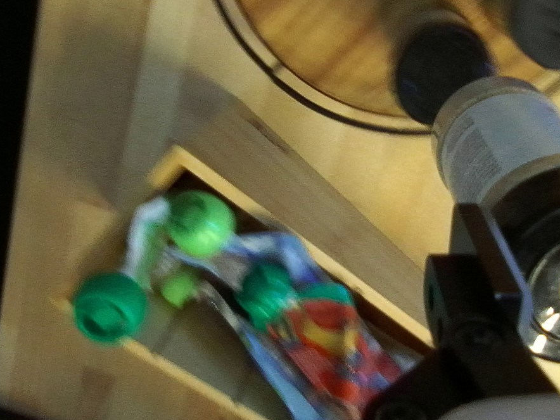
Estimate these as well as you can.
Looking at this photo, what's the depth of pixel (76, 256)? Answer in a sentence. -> Pixel (76, 256) sits 51.0 cm from the camera.
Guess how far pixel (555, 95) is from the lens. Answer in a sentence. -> The z-distance from the camera to pixel (555, 95) is 40.2 cm.
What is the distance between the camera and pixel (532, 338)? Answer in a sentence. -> From the viewpoint of this photo, pixel (532, 338) is 15.2 cm away.
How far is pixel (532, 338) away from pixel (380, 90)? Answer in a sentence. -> Between pixel (532, 338) and pixel (380, 90), the distance is 26.6 cm.
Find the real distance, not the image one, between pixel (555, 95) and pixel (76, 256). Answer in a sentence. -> From pixel (555, 95) to pixel (76, 256) it is 35.6 cm.
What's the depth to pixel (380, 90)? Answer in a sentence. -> Pixel (380, 90) sits 39.8 cm from the camera.
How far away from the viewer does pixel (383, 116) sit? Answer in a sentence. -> In camera coordinates, pixel (383, 116) has a depth of 42.1 cm.
